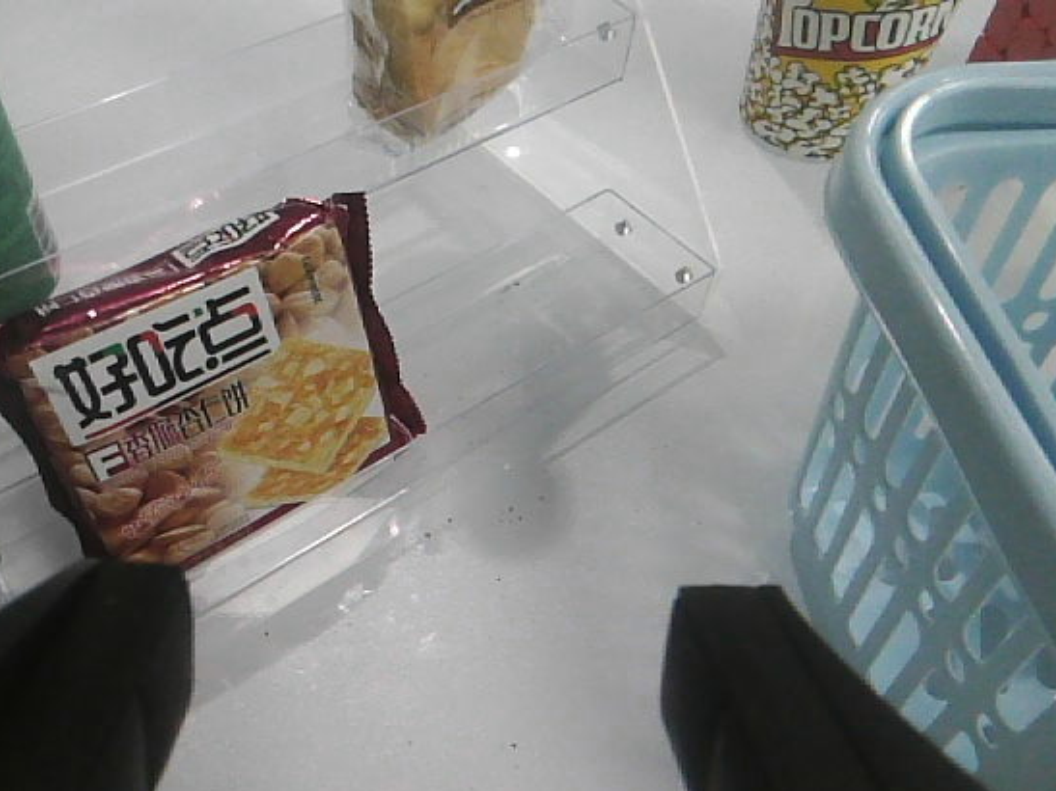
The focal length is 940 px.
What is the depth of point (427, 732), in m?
0.354
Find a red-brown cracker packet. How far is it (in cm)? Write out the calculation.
Position in the image: (203, 390)
Edges: (41, 471), (374, 309)
Span in pixels = √((374 - 41)² + (471 - 309)²) = 370 px
Physical span ≈ 13.4 cm
Distance from the camera = focal length × physical span / span in pixels = 940 × 13.4 / 370 = 34.0 cm
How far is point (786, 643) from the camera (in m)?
0.096
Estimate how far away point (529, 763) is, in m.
0.348
